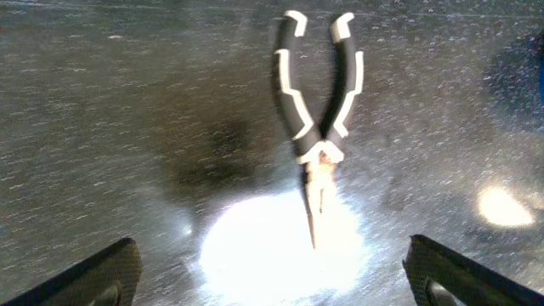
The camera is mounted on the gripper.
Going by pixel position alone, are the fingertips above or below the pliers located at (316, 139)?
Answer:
Below
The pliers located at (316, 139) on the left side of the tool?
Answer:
No
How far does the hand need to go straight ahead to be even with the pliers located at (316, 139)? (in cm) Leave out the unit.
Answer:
11.2
